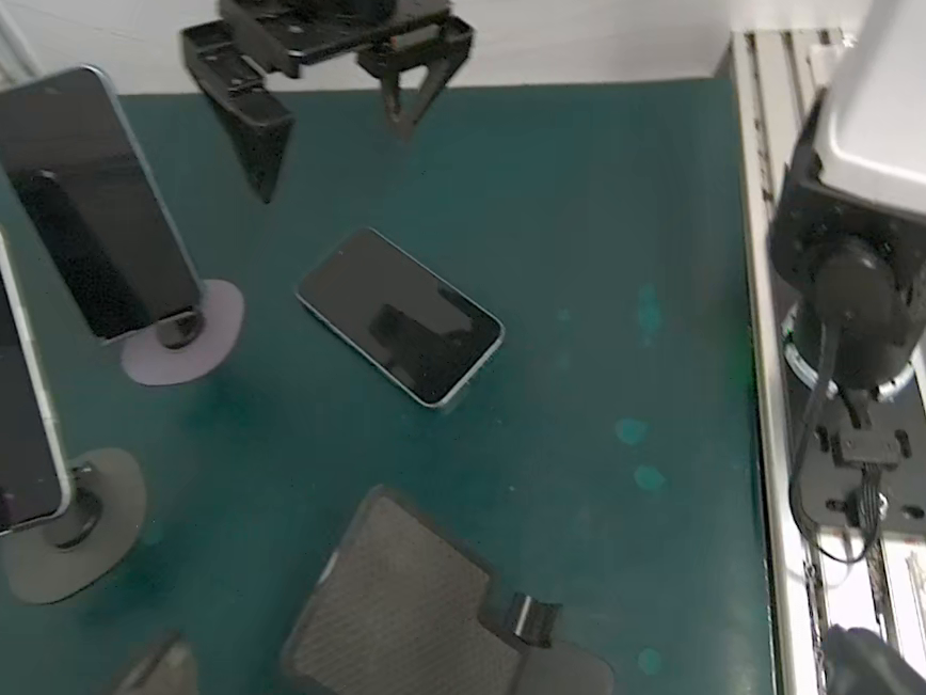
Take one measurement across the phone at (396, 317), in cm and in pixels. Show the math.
Actual size ≈ 7.0 cm
Edge pixels: (365, 356), (433, 273)
Size in pixels = √((433 - 365)² + (356 - 273)²) = 107 px
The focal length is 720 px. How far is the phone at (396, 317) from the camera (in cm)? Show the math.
Depth = focal length × actual size / size in pixels = 720 × 7.0 / 107 = 47.1 cm
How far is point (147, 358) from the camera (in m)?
0.49
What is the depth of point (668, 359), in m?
0.44
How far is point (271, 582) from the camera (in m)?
0.39
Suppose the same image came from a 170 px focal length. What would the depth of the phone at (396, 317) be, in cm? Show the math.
Depth = focal length × actual size / size in pixels = 170 × 7.0 / 107 = 11.1 cm
